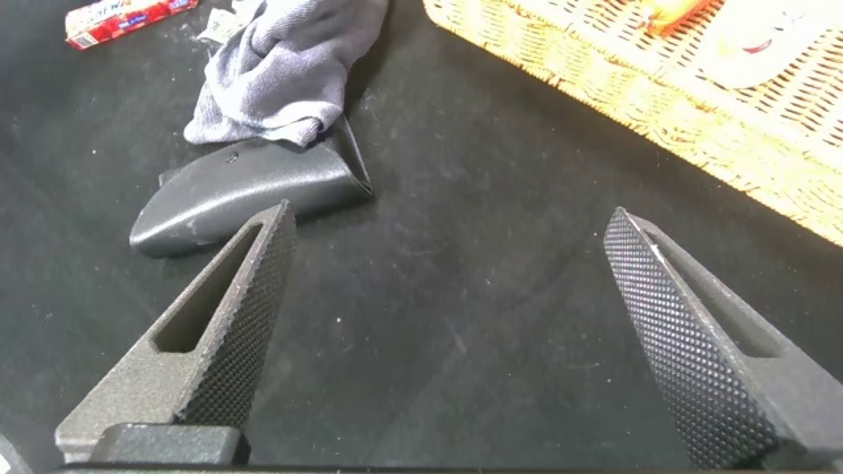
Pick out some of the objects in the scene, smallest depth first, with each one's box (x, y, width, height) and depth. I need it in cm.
wicker basket: [424, 0, 419, 245], 21.0 cm
gray cloth: [184, 0, 203, 146], 29.4 cm

